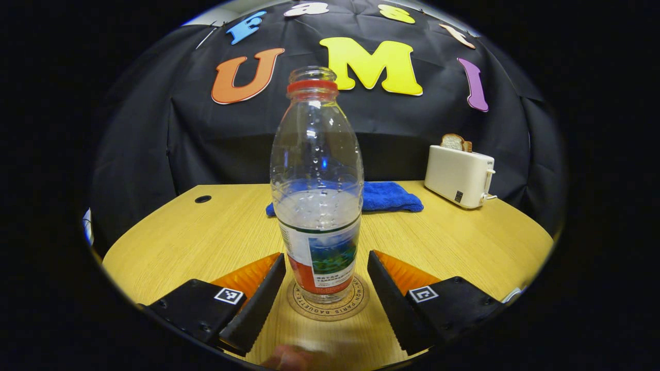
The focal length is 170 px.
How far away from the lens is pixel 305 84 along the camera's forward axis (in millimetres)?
78

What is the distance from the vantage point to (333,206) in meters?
0.09

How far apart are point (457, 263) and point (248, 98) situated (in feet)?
2.22

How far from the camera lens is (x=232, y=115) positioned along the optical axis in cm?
41.9

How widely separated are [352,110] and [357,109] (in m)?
0.01

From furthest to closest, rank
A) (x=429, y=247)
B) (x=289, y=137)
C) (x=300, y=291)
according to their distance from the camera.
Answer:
(x=429, y=247) > (x=300, y=291) > (x=289, y=137)

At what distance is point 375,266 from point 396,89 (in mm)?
536

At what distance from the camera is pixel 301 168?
83 millimetres

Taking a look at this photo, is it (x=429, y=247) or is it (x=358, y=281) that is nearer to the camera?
(x=358, y=281)

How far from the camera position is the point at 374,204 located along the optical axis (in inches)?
12.55

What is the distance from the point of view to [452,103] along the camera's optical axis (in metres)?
0.40

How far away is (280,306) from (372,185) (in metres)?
0.36

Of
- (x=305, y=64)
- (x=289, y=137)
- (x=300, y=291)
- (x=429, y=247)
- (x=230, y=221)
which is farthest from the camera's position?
(x=305, y=64)

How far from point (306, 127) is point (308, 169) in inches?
1.03

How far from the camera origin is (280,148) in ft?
0.28

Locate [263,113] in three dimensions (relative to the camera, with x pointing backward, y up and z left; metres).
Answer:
(-0.422, 0.260, 0.197)

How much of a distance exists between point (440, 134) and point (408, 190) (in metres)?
0.27

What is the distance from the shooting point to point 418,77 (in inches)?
14.65

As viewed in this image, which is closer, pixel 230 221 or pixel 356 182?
pixel 356 182

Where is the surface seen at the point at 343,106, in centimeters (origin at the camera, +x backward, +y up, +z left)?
(-41.8, 26.7, -4.0)

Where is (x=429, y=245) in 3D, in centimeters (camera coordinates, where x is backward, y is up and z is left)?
(-20.5, -9.9, -15.4)

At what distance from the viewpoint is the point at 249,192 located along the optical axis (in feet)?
1.40

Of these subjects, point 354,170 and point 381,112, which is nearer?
point 354,170
